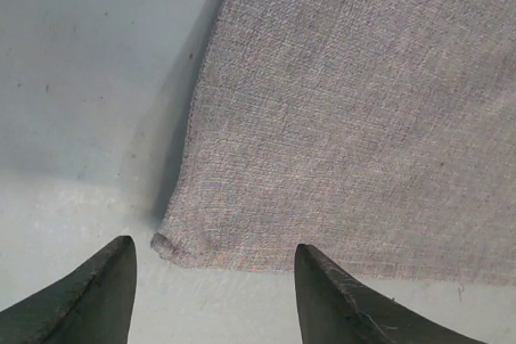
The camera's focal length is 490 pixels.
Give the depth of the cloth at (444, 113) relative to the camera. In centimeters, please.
20.3
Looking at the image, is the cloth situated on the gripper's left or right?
right
